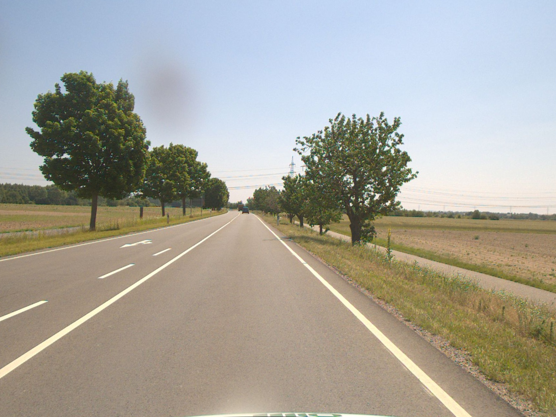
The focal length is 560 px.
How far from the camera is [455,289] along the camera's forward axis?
466 inches

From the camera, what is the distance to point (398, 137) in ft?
95.3

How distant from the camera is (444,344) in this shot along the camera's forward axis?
6473 millimetres

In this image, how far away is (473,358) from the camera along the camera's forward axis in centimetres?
582

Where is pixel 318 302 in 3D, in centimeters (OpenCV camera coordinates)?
(67, 148, 930)

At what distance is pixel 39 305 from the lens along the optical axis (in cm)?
857

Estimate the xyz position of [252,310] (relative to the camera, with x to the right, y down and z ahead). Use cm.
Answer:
(-39, 147, 851)

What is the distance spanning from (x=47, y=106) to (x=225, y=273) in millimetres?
25763

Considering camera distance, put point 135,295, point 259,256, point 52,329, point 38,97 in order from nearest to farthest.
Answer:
point 52,329 < point 135,295 < point 259,256 < point 38,97

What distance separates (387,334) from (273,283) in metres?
4.83

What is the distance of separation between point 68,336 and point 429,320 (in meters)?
4.68

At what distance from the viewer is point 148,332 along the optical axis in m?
6.97

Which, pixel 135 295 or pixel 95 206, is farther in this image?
pixel 95 206

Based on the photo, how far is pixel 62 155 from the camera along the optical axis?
33.5 meters

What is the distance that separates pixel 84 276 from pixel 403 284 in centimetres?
688

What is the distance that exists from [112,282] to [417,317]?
632 cm

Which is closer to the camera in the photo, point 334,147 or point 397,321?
point 397,321

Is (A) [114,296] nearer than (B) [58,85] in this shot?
Yes

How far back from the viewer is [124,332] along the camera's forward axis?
689 centimetres

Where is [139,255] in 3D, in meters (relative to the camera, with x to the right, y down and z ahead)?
(-4.40, 1.42, 17.81)

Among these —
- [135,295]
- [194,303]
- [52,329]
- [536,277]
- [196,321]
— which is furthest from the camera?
[536,277]

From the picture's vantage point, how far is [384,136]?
31.5 meters

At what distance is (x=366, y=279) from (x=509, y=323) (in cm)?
357
